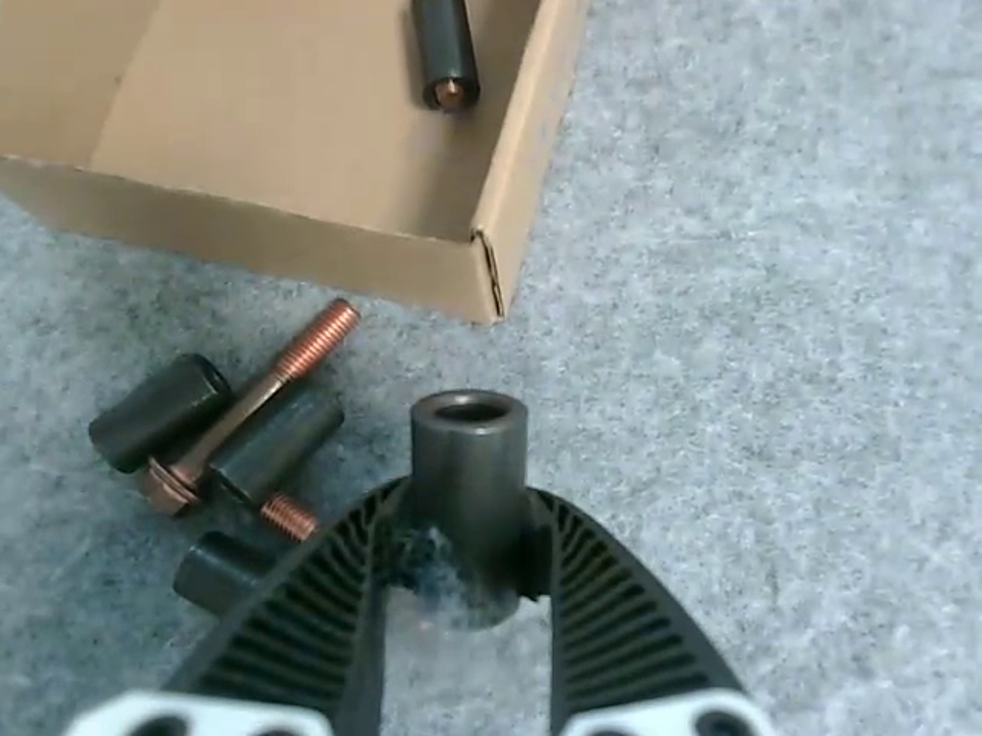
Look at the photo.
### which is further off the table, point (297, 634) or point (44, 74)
point (297, 634)

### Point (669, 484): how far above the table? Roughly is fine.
0 cm

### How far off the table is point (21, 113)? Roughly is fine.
3 cm

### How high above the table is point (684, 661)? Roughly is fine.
10 cm

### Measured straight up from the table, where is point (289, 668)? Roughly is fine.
10 cm

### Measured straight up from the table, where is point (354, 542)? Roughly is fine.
8 cm

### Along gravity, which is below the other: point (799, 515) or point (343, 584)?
point (799, 515)

